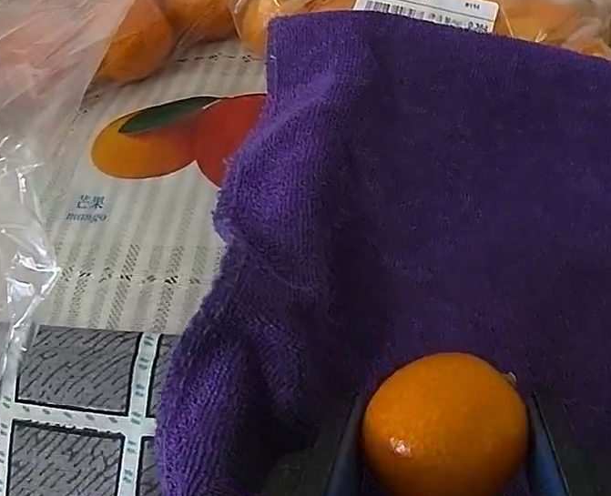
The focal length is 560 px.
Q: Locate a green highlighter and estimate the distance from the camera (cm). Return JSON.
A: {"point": null, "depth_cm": null}
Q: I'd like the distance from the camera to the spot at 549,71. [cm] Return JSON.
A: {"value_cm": 17.2}
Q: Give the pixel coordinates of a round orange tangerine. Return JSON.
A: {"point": [443, 433]}
